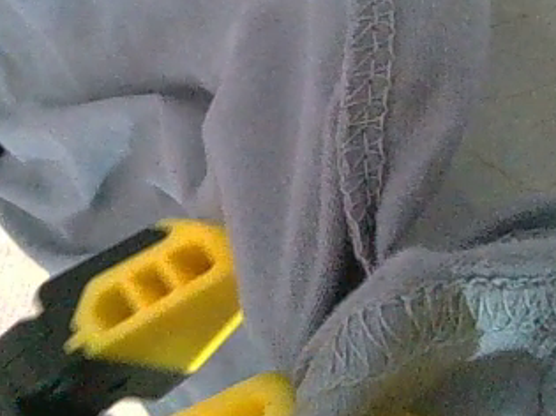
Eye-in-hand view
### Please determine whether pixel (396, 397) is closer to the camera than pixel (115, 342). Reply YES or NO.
YES

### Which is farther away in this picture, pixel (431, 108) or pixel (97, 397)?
pixel (97, 397)

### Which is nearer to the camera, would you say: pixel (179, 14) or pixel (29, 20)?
pixel (179, 14)

